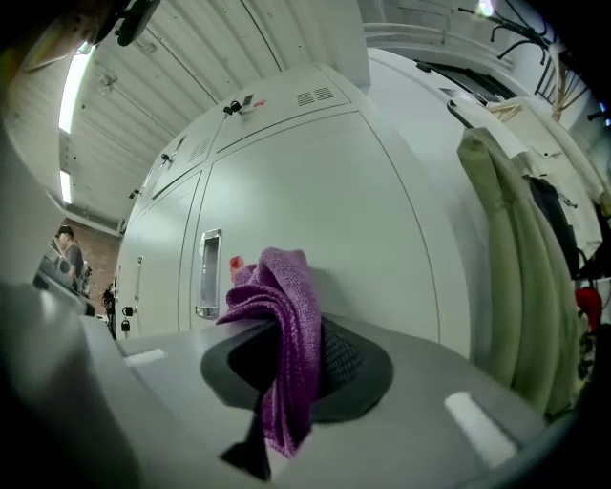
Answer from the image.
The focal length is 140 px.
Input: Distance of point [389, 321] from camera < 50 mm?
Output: nope
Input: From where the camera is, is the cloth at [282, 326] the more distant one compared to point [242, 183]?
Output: nope
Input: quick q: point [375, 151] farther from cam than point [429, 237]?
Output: yep
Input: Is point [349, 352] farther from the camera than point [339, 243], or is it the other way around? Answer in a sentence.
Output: Point [339, 243] lies farther out.
